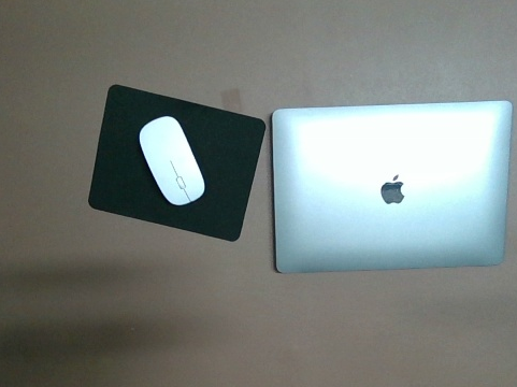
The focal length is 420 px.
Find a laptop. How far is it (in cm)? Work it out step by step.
Position in the image: (385, 187)
Endpoints: (274, 191), (506, 183)
Size in the image = √((506 − 274)² + (191 − 183)²) = 232 px
Actual size ≈ 30.0 cm
Distance from the camera = focal length × actual size ÷ size in the image = 420 × 30.0 ÷ 232 = 54.3 cm
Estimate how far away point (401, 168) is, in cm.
53.2
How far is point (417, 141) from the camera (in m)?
0.527
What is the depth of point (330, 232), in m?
0.546
